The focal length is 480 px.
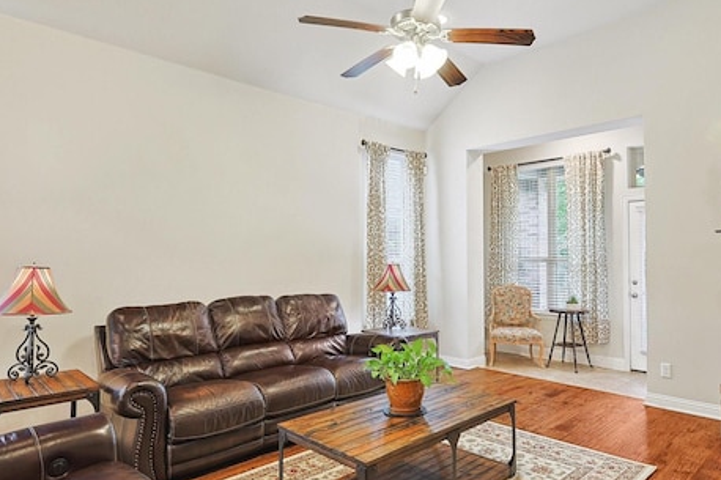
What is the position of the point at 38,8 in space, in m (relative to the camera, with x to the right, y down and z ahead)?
(-2.15, -1.55, 3.67)

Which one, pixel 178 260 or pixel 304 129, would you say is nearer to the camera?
pixel 178 260

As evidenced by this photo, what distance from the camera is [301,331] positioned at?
14.5ft

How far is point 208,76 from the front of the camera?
15.0 feet

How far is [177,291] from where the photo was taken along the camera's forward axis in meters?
4.29

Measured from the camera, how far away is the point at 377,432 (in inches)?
92.9

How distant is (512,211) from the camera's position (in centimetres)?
650

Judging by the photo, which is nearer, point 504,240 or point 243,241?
point 243,241

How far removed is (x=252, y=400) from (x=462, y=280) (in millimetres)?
3256

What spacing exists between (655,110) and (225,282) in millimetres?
4147

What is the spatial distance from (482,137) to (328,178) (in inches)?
73.0

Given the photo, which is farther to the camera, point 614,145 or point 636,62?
point 614,145

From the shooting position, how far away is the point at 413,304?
19.4 ft

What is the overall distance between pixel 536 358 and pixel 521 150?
9.26 ft

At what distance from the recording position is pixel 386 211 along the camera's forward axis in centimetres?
579

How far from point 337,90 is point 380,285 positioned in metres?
2.09

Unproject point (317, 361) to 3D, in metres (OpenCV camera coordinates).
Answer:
(-0.36, 1.05, 4.14)

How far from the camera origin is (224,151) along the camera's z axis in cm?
462

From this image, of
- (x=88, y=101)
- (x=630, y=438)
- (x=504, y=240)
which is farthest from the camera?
(x=504, y=240)

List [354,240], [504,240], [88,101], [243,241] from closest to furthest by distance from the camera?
[88,101] < [243,241] < [354,240] < [504,240]

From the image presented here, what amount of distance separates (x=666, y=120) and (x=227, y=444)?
433 centimetres

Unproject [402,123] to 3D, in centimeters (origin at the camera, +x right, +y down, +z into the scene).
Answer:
(54, -143, 609)

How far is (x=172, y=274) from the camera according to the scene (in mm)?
4263
